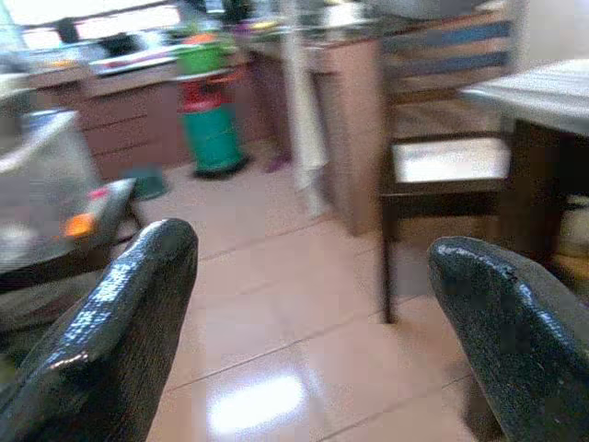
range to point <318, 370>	101 centimeters.
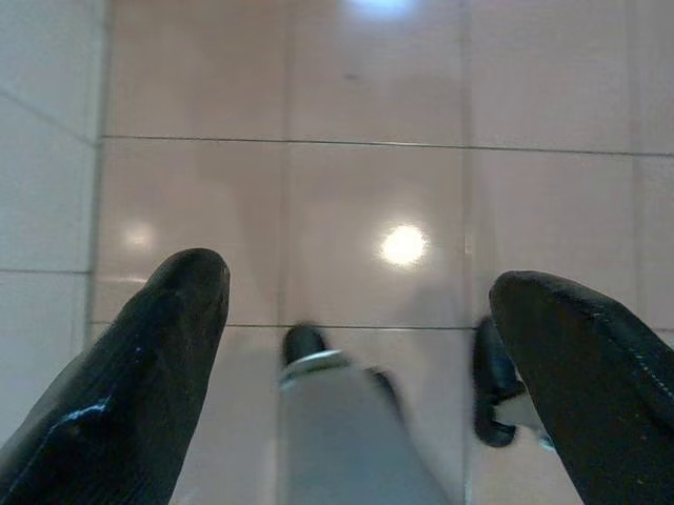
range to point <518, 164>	68 centimeters.
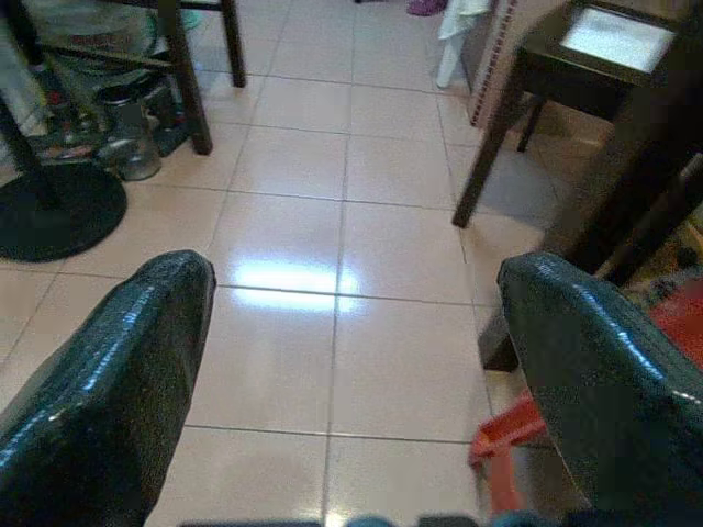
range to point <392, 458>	76 centimeters.
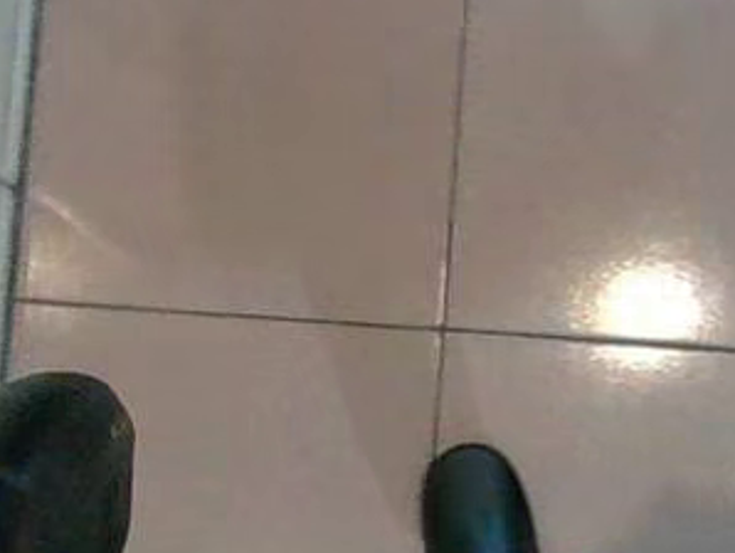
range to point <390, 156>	66 centimeters.
